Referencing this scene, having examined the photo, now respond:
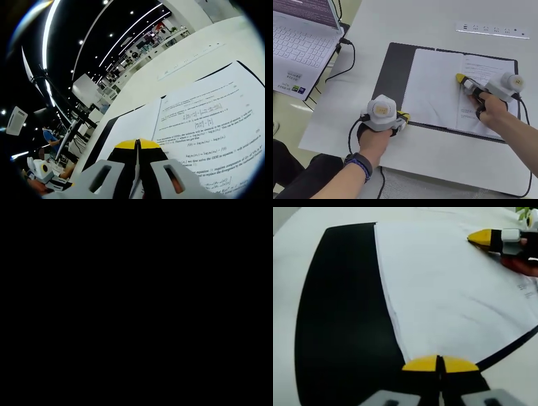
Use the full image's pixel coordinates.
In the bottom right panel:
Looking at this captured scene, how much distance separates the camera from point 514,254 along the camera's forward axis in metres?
0.179

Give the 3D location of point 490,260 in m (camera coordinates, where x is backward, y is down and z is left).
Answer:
(-0.221, -0.081, -0.152)

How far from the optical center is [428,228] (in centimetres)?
27.5

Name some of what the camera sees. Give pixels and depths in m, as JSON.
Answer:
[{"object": "paper", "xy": [436, 288], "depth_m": 0.173}]

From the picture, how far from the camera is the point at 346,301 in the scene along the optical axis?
156mm

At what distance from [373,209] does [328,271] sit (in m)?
0.271

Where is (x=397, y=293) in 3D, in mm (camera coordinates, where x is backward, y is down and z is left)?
(-166, -14, 9)

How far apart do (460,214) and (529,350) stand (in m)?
0.475

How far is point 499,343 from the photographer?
13.0cm

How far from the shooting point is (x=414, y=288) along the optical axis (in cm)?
17.2

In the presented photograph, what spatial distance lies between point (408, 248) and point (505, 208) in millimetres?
2886

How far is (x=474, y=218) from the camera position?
0.406 meters

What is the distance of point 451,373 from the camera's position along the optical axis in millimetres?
87

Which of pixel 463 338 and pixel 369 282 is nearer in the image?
pixel 463 338

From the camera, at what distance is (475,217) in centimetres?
41.9

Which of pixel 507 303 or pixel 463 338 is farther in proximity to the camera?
pixel 507 303

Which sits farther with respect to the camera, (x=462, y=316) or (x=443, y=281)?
(x=443, y=281)

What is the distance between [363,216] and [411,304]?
284mm
